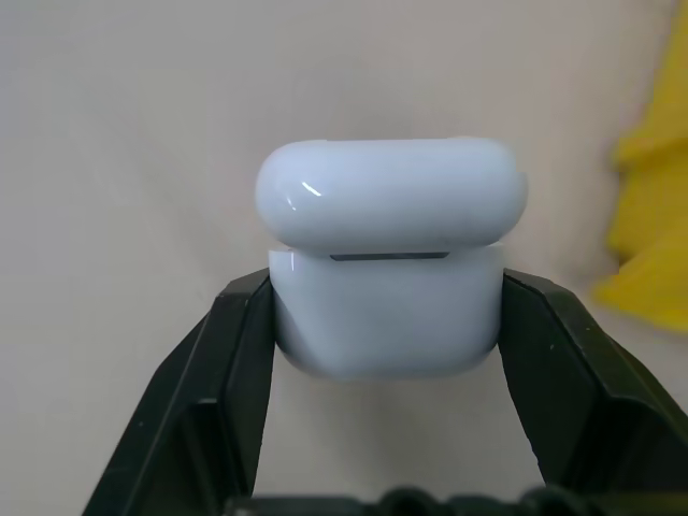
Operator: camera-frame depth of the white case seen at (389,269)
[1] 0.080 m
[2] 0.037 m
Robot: [1] 0.080 m
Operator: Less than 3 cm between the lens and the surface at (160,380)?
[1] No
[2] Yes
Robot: [1] No
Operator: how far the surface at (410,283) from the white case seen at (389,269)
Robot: 0.005 m
